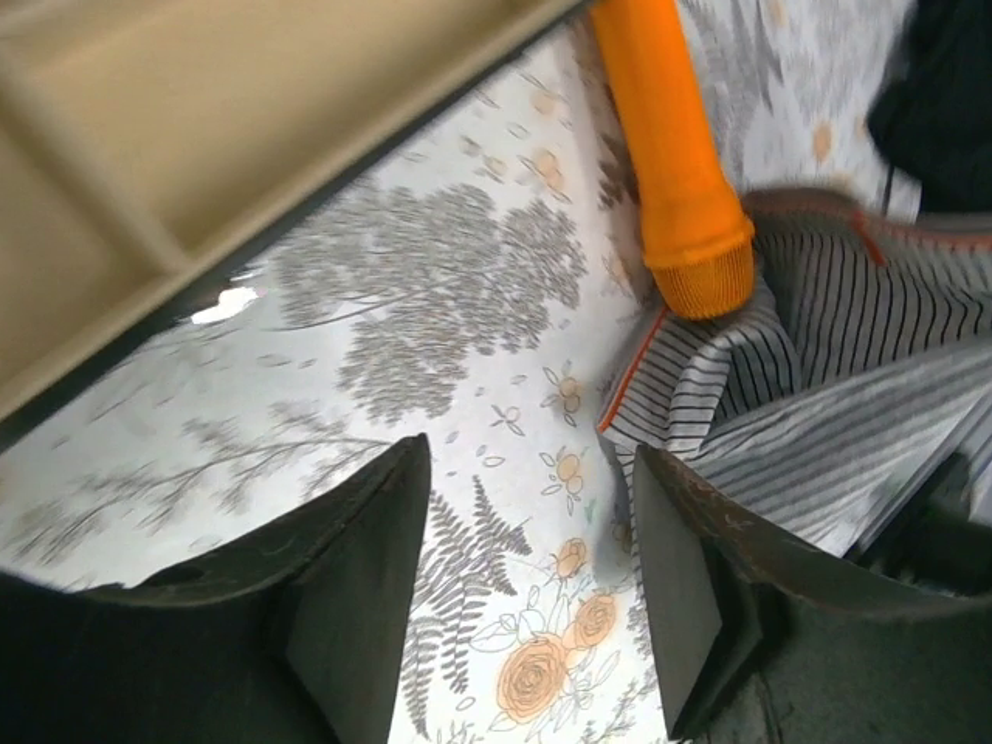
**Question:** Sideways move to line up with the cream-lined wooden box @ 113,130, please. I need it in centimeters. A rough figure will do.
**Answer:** Left 12cm

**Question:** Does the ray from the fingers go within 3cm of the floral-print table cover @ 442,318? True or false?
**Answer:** False

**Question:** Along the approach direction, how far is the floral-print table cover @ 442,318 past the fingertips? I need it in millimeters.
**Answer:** 100mm

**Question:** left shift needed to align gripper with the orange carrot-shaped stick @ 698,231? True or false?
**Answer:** False

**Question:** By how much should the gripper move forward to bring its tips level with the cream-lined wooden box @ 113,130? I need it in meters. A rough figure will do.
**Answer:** 0.09m

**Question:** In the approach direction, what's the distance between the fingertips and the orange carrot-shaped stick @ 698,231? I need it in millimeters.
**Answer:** 144mm

